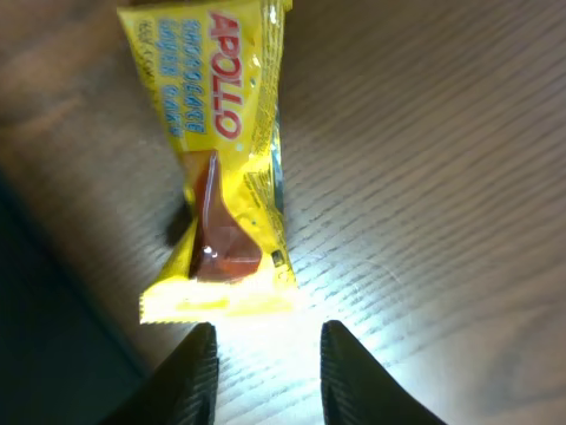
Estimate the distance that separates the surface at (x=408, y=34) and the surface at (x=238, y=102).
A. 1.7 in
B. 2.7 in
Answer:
B. 2.7 in
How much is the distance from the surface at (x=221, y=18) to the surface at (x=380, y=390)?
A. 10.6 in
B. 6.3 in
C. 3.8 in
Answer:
C. 3.8 in
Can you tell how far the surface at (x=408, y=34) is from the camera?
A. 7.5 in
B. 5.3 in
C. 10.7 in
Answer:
B. 5.3 in
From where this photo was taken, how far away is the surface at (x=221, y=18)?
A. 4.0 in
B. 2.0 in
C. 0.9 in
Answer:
A. 4.0 in
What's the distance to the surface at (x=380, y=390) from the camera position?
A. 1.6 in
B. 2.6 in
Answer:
B. 2.6 in
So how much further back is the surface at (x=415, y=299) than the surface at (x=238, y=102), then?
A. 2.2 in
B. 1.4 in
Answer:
A. 2.2 in
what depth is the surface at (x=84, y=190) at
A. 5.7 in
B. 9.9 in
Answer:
A. 5.7 in
